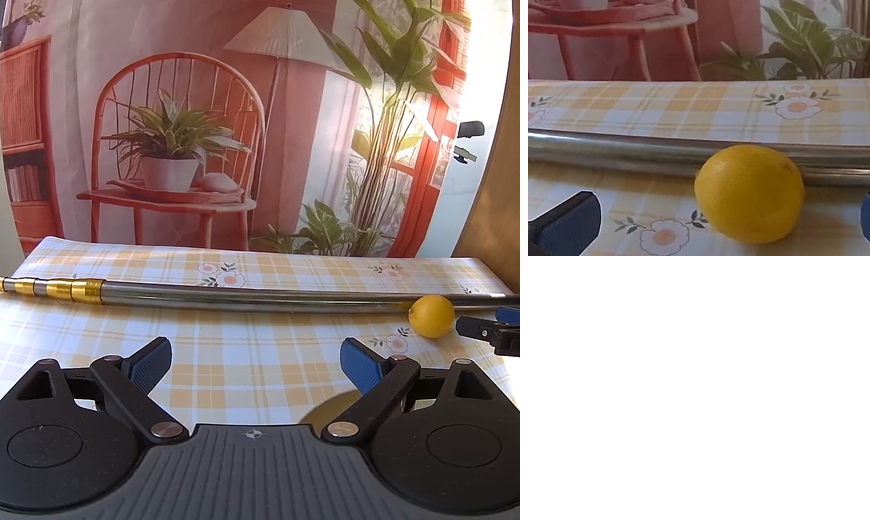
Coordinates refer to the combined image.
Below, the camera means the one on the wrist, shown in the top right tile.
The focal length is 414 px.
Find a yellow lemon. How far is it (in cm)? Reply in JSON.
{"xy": [748, 194], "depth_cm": 21.0}
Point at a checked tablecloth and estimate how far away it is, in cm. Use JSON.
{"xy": [860, 109], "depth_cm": 33.7}
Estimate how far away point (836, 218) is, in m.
0.24
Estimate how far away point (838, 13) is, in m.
0.62
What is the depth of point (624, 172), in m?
0.30
